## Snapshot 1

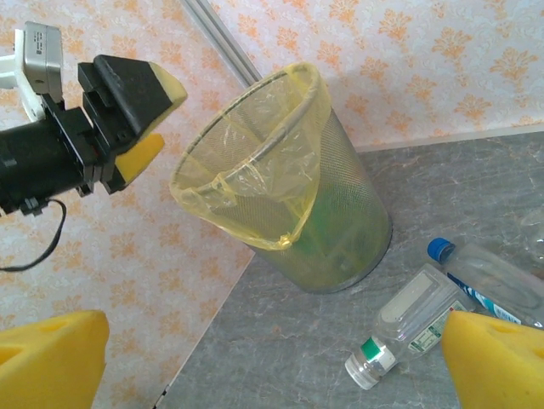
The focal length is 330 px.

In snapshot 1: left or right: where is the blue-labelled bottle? Right
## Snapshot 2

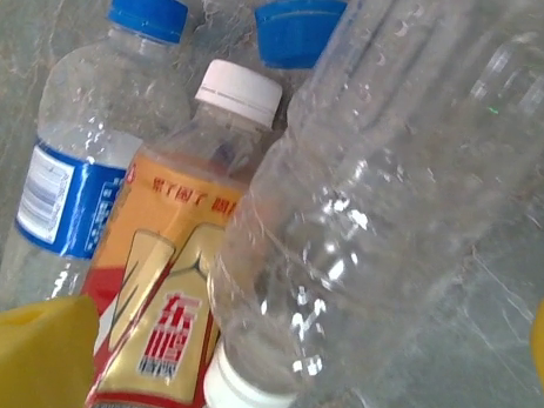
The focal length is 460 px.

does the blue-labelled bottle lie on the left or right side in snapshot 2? Left
